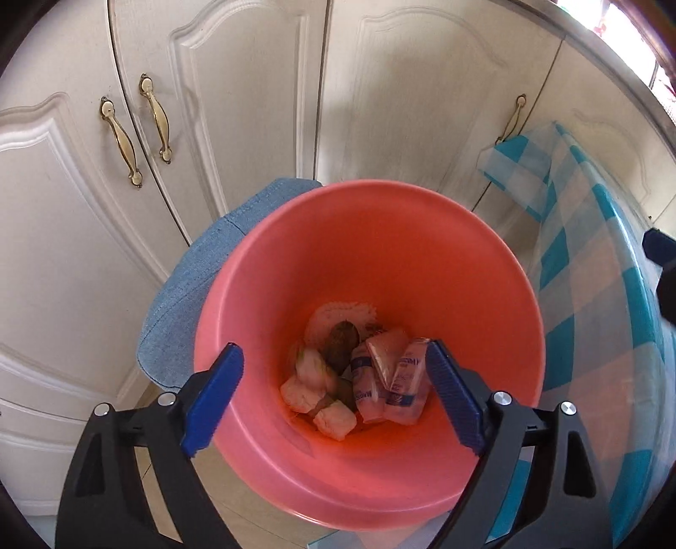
**Question:** Which is nearer to the camera, would you say: the blue cloth-covered seat or the spot at pixel (217, 321)? Format: JSON
**Answer:** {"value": "spot at pixel (217, 321)"}

**Question:** Find the salmon-pink trash bucket. Give the pixel, then the depth in cm. Format: JSON
**Answer:** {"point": [423, 237], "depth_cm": 21.5}

**Question:** Let me know the depth of the spot at pixel (367, 272). Give it in cm. Format: JSON
**Answer:** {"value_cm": 27.2}

